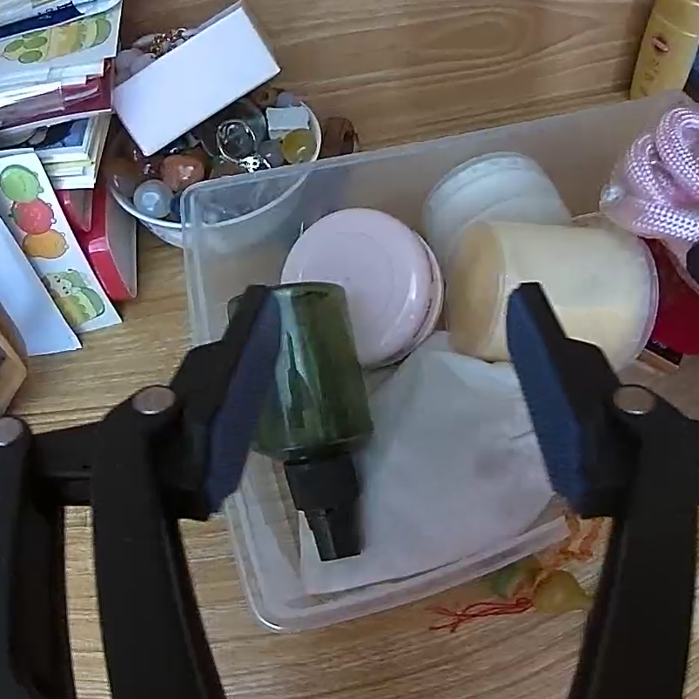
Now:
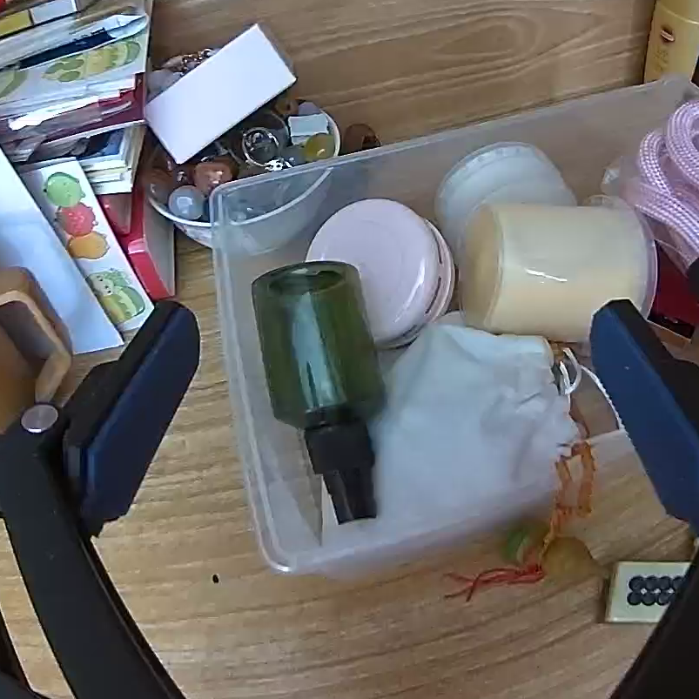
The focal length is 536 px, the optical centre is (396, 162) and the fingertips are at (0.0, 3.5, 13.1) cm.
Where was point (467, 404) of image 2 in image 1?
[459, 437]
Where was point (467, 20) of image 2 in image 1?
[460, 14]
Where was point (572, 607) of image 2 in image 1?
[558, 636]
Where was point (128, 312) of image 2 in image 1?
[86, 314]
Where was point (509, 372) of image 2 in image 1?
[504, 404]
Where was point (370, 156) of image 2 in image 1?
[355, 161]
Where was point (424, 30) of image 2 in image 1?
[415, 21]
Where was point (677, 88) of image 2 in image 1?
[668, 98]
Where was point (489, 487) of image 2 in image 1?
[482, 526]
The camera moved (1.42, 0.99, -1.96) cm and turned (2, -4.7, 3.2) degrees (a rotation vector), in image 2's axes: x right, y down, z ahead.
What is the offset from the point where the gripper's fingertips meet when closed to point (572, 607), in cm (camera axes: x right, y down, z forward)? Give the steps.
Same point in image 1: (558, 636)
Lens distortion: too large to triangulate
Depth ≈ 13.9 cm
Right of the camera ≈ 6.5 cm
Down from the camera ≈ 16.5 cm
Offset = (right, down, depth) − fingertips = (6.5, 16.5, 13.9) − (0.0, 3.5, 13.1) = (6.5, 13.0, 0.8) cm
Is that point where the fingertips would close? no
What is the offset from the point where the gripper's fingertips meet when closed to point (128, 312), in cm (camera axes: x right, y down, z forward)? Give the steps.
Same point in image 1: (86, 314)
Lens distortion: too large to triangulate
Depth ≈ 24.4 cm
Right of the camera ≈ -13.8 cm
Down from the camera ≈ 7.7 cm
Offset = (right, down, depth) − fingertips = (-13.8, 7.7, 24.4) − (0.0, 3.5, 13.1) = (-13.8, 4.2, 11.3) cm
Is that point where the fingertips would close? no
